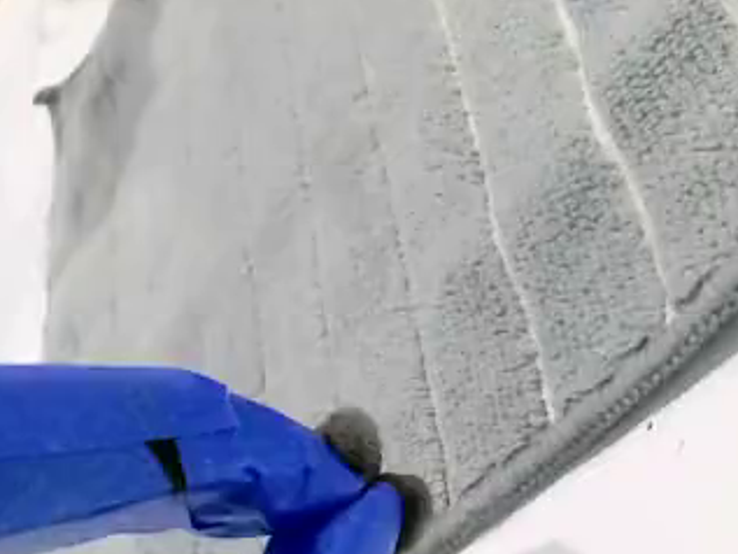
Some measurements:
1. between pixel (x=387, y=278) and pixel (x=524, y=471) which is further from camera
pixel (x=387, y=278)
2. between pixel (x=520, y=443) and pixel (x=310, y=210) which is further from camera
pixel (x=310, y=210)
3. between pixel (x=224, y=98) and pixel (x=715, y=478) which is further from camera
pixel (x=224, y=98)
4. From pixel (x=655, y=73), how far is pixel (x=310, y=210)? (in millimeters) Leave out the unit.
106
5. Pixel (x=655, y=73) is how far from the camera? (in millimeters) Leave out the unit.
154
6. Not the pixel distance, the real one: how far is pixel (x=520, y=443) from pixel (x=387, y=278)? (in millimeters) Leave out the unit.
58
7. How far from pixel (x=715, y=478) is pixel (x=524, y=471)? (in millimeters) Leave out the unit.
32
